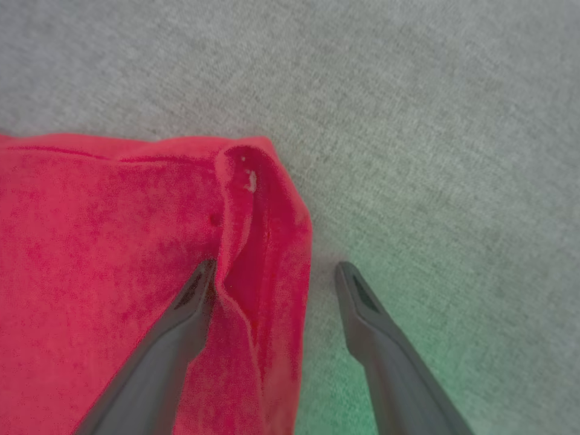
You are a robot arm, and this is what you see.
- How far off is the point at (480, 338) from whoever took this picture? No need to be exact. Don't use digits.
- eleven centimetres
- Need depth of the garment at (35, 241) from the camera. No need to be exact. Don't use digits.
- nine centimetres
- Estimate the distance between the camera and the point at (103, 211). No need to be exact. Don't use digits.
- ten centimetres
- What's the z-distance of the point at (127, 253) from the camera? No need to be exact. Don't use digits.
- ten centimetres
